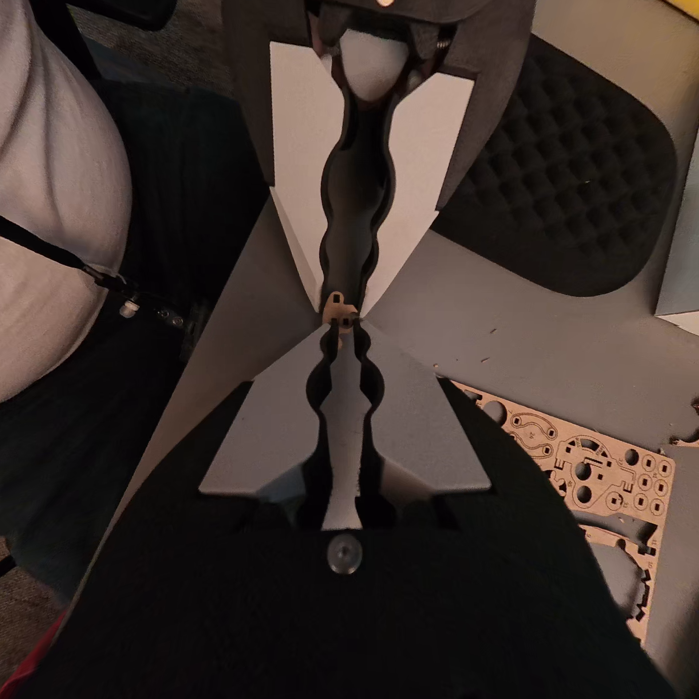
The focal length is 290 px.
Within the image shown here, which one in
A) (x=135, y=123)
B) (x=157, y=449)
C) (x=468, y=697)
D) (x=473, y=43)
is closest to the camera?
(x=468, y=697)

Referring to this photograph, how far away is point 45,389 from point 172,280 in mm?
139

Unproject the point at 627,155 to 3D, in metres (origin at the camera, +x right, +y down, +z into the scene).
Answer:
(0.164, -0.114, 0.173)

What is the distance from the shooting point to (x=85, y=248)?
0.22m

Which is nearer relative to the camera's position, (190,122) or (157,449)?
(157,449)

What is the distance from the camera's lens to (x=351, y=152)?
0.17 m

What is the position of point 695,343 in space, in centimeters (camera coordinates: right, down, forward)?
(23.0, -0.4, 19.5)

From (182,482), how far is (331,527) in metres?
0.12

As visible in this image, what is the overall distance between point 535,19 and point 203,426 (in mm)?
304

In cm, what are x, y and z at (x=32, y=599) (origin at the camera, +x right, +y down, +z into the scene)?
(-79.9, 63.1, 73.9)

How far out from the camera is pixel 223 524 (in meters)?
0.06

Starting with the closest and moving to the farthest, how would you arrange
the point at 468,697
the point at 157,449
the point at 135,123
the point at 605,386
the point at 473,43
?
the point at 468,697 → the point at 473,43 → the point at 157,449 → the point at 605,386 → the point at 135,123

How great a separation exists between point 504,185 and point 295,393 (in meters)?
0.16

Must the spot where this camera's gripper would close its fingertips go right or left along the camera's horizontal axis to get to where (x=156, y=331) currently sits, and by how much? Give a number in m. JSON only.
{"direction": "left", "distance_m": 0.188}

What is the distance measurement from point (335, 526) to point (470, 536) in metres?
0.13

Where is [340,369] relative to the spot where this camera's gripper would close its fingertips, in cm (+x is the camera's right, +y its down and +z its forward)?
(-0.3, 2.4, 1.0)

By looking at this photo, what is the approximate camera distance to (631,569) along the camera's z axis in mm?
180

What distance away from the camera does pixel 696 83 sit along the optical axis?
205 millimetres

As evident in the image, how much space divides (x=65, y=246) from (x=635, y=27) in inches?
16.53

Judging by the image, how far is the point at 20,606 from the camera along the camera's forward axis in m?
0.73

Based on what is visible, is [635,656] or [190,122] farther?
[190,122]

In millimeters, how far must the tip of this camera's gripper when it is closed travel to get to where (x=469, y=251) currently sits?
91

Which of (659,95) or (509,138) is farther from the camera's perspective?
(659,95)

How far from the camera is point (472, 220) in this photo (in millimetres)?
161

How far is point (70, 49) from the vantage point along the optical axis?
1.171ft

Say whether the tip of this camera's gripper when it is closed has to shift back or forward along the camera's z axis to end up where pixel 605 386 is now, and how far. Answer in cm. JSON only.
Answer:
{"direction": "forward", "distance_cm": 3.1}

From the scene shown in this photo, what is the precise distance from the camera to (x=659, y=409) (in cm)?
18.9
